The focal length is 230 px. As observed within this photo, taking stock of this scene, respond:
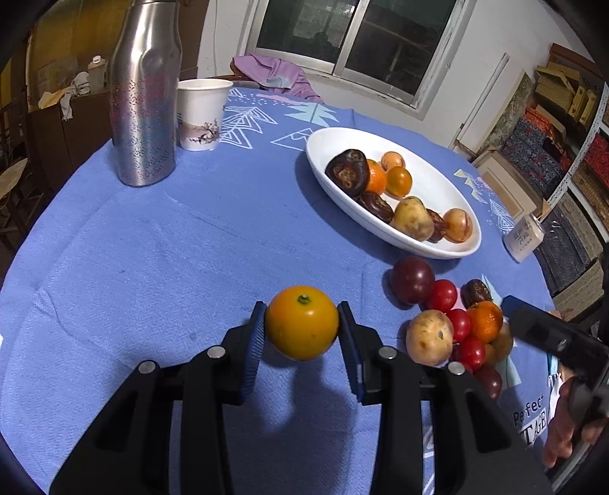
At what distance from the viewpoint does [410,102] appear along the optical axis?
1.17m

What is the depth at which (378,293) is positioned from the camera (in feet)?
0.61

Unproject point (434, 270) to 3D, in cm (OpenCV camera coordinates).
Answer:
(14.4, 2.1, 22.3)

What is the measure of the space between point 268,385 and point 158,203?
0.18 metres

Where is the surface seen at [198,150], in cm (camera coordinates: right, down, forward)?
(-12.5, -12.3, 24.9)

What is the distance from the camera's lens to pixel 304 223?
0.701 feet

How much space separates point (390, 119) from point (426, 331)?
1423 millimetres

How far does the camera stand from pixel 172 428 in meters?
0.09

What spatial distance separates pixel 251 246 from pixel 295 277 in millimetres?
43

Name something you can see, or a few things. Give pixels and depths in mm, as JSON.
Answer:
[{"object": "white dish", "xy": [429, 190], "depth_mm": 325}, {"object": "yellow-orange fruit", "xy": [301, 322], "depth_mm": 97}, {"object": "blue tabletop", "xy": [152, 267], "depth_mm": 146}]

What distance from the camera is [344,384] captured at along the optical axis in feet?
0.44

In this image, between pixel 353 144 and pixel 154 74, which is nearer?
pixel 154 74

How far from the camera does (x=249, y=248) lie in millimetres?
181

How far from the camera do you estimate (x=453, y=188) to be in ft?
1.01

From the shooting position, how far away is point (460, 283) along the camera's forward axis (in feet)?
0.73

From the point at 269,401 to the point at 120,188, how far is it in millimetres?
233

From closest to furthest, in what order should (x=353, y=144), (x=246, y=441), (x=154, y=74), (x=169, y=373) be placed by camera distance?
(x=169, y=373), (x=246, y=441), (x=154, y=74), (x=353, y=144)

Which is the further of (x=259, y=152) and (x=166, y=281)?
(x=259, y=152)
